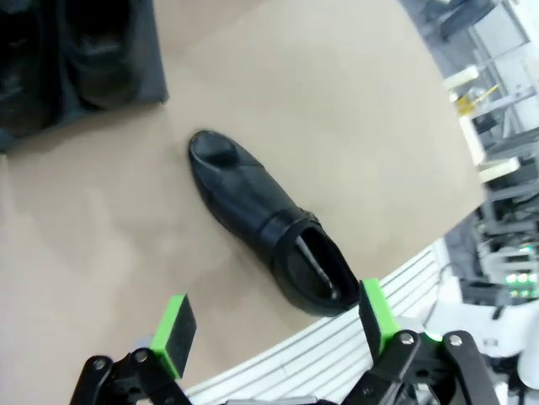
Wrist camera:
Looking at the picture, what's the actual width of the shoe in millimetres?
70 millimeters
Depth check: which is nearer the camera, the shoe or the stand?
The stand
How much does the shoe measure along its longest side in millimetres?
267 millimeters
